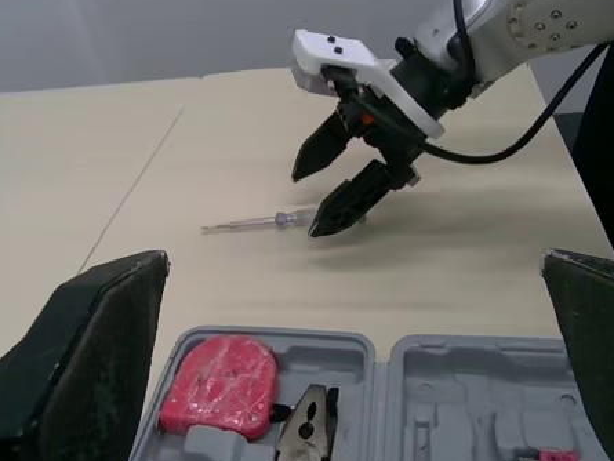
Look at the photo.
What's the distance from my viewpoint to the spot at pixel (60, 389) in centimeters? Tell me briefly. The spot at pixel (60, 389) is at a depth of 6.1 centimeters.
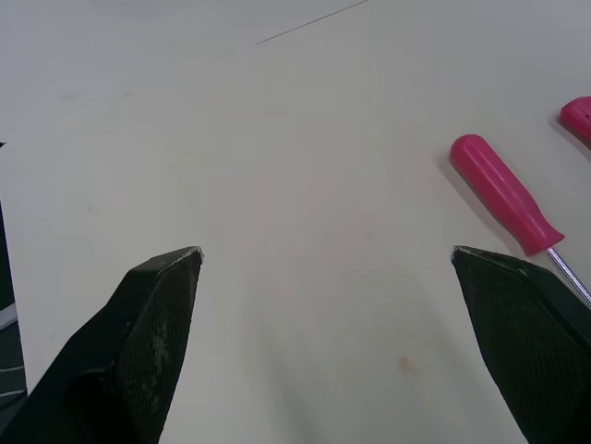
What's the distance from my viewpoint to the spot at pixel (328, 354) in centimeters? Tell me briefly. The spot at pixel (328, 354) is at a depth of 19.8 centimeters.
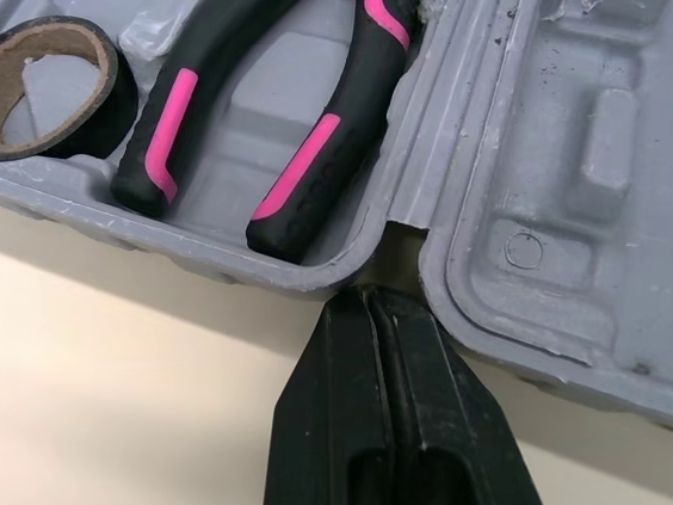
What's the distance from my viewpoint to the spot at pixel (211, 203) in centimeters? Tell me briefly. The spot at pixel (211, 203) is at a depth of 10.7 centimeters.
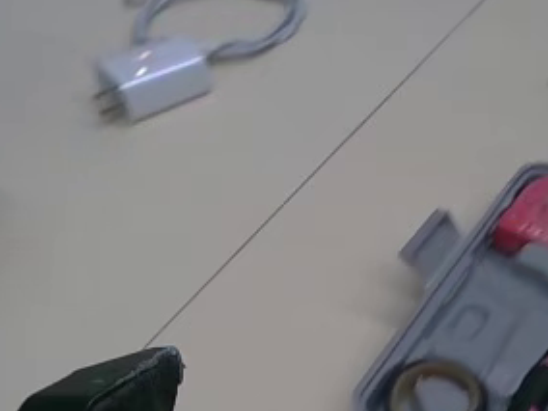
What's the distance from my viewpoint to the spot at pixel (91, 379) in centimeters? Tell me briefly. The spot at pixel (91, 379) is at a depth of 8.5 centimeters.
